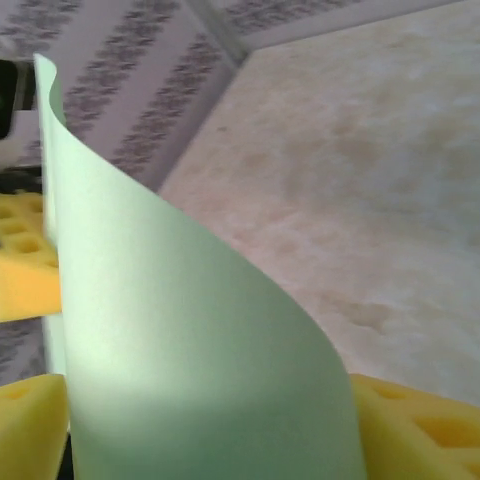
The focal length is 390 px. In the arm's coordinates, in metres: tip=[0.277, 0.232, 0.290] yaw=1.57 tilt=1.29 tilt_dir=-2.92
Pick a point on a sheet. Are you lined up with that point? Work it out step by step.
Sheet: pixel (180, 350)
Spot straight below the gripper: (202, 392)
Offset right in the image ~ 0.016 m (measured parallel to the ground, though from here the point appears left of the landing spot)
Offset up in the image ~ -0.006 m (measured parallel to the ground, though from here the point appears above the landing spot)
Image right, in the arm's axes = (cos(yaw), sin(yaw)) = (cos(1.57), sin(1.57)) = (0.001, 1.000)
Image up, in the arm's axes = (-sin(yaw), cos(yaw)) = (-1.000, 0.001)
Move = offset right * image right + offset up * image up = 0.016 * (0.001, 1.000) + (-0.006) * (-1.000, 0.001) = (0.006, 0.016) m
New position = tip + move = (0.277, 0.232) + (0.006, 0.016) = (0.283, 0.248) m
Length of the move = sqrt(0.006**2 + 0.016**2) = 0.017 m
Lined up (within 0.02 m)? 0.017 < 0.02, so yes
